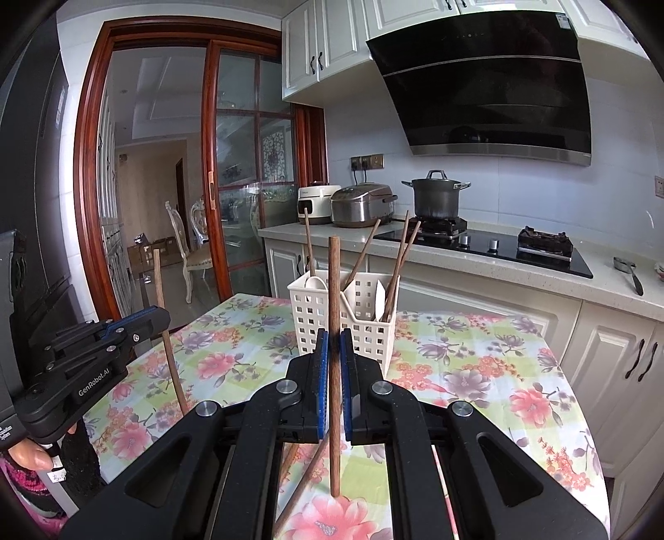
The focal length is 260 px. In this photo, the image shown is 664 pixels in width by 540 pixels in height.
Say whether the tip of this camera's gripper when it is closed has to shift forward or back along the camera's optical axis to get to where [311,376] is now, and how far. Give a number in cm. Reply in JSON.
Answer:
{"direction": "back", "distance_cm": 4.1}

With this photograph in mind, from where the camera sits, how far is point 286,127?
1.60m

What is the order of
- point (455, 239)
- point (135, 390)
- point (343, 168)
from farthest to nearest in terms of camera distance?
point (343, 168), point (455, 239), point (135, 390)

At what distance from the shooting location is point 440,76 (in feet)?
2.49

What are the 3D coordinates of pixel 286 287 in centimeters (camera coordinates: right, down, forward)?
(-27.0, 7.4, 143.5)

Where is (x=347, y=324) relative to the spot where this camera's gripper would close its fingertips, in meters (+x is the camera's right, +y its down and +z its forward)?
(0.018, 0.032, 0.219)

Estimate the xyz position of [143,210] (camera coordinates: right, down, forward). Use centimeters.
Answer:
(-415.1, -139.1, 434.5)

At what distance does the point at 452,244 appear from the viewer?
802 mm

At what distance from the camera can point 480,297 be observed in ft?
2.19

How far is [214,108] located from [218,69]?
0.30 m

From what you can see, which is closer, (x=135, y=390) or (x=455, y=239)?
(x=135, y=390)

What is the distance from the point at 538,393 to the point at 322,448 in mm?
333

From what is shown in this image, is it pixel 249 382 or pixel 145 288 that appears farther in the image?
pixel 145 288

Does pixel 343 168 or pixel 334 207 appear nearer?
pixel 334 207

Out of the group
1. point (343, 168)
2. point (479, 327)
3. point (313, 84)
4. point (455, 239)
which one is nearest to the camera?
point (479, 327)

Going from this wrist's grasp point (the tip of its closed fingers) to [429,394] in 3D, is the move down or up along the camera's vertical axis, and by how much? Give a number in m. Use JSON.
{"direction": "down", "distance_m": 0.139}

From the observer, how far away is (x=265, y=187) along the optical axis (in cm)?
161.2

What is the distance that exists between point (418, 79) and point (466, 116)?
26.0cm

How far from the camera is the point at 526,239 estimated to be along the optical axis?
2.247ft

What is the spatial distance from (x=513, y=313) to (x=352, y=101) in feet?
5.04

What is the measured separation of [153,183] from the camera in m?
4.32

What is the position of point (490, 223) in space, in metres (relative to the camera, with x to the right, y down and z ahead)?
(0.761, -0.247, 1.063)

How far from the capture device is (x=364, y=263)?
962mm

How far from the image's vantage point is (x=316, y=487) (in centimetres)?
20.2

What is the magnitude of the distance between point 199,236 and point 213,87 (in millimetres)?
2411

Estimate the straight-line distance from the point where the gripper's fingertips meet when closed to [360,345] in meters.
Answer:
0.24

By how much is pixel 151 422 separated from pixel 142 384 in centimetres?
10.8
